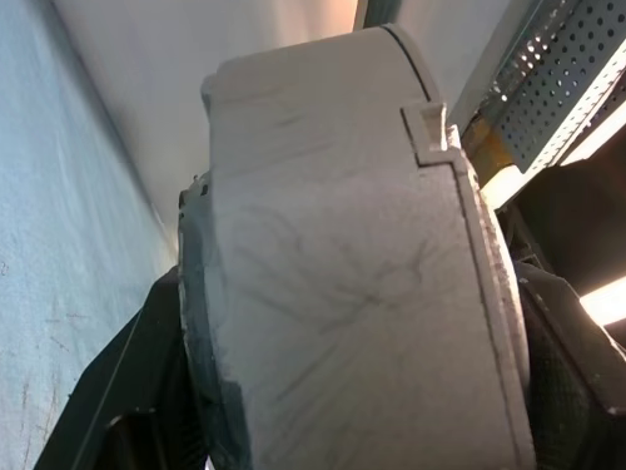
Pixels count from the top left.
I'd like the distance from the camera to the spot at (x=59, y=19).
1: 58.5 centimetres
2: 27.4 centimetres
Answer: 1: 58.5 centimetres
camera distance: the spot at (x=23, y=167) less than the spot at (x=531, y=48)?
1: No
2: Yes
Answer: 2: Yes
Report the depth value at the spot at (x=73, y=302).
1: 17.7 centimetres
2: 30.6 centimetres
3: 92.3 centimetres
4: 53.2 centimetres
Answer: 2: 30.6 centimetres
If I'm looking through this camera, how far away is the spot at (x=417, y=158)?
1: 6.6 centimetres
2: 11.2 centimetres
3: 31.5 centimetres
4: 18.8 centimetres
Answer: 1: 6.6 centimetres
How far is the spot at (x=531, y=48) away from the spot at (x=23, y=167)?
1: 170.5 centimetres
2: 79.3 centimetres
Answer: 2: 79.3 centimetres
Determine the distance from the spot at (x=417, y=158) to the spot at (x=59, y=19).
1: 102.7 centimetres
2: 158.9 centimetres
3: 245.9 centimetres
4: 66.4 centimetres
Answer: 4: 66.4 centimetres
The spot at (x=495, y=257): less than 10 centimetres from camera?
1: No
2: Yes
Answer: 2: Yes
